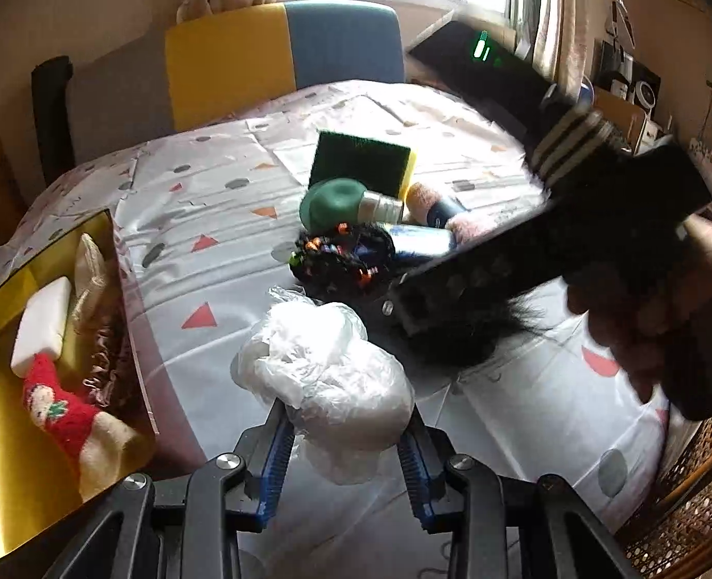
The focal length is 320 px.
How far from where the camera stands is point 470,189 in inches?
14.13

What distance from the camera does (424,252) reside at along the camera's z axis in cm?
21.4

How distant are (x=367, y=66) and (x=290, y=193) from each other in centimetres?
79.8

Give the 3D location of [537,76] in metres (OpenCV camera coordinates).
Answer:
(0.058, -0.070, 0.072)

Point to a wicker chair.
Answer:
[702, 514]

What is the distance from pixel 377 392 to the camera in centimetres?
10.1

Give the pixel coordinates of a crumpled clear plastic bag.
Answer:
(325, 363)

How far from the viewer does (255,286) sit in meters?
0.223

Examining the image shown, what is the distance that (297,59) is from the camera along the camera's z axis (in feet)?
2.488

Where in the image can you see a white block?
(37, 326)

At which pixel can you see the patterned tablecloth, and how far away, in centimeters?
(226,214), 30.2 centimeters

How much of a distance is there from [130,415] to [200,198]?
0.273 metres

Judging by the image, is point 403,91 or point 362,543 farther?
point 403,91

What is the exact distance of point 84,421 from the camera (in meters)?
0.106

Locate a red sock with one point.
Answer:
(60, 410)

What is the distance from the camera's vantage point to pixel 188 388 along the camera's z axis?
0.158 meters

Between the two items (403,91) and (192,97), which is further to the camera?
(192,97)

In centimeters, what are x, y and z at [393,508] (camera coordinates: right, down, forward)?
(1.8, 9.8, 11.8)

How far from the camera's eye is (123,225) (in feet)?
0.990

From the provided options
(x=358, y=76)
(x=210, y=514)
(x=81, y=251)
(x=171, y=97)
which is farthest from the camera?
(x=358, y=76)

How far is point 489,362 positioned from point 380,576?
0.134m

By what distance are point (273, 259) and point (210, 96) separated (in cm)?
81.4
